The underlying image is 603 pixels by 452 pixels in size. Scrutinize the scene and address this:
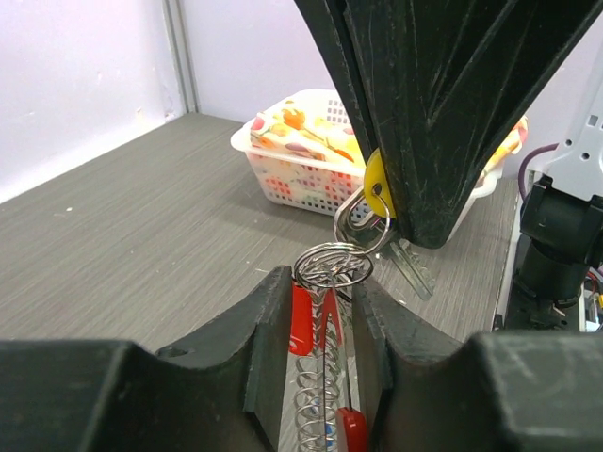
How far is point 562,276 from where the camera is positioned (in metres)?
0.40

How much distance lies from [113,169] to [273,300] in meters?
0.70

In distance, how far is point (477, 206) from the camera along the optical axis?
0.60 m

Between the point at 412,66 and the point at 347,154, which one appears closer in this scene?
the point at 412,66

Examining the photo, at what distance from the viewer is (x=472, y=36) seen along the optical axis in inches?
3.63

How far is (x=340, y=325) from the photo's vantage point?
0.14 meters

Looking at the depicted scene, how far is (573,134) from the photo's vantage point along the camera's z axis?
13.06 inches

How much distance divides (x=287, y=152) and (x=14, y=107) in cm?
45.7

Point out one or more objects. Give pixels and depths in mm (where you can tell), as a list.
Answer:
- tiny yellow-headed key (377, 181): 110 mm
- thin grey coiled metal keyring (334, 266)

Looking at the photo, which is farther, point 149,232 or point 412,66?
point 149,232

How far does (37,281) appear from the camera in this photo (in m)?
0.50

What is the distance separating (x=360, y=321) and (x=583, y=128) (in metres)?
0.32

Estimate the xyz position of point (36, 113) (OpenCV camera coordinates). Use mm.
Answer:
(-427, -182, 681)

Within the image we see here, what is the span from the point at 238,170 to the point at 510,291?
464 millimetres

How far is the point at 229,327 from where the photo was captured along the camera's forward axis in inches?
3.54

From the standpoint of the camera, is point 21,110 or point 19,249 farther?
point 21,110

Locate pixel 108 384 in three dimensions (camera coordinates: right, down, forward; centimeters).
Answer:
(-1.5, 1.3, 3.3)

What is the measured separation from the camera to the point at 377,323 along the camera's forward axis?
9.0 centimetres
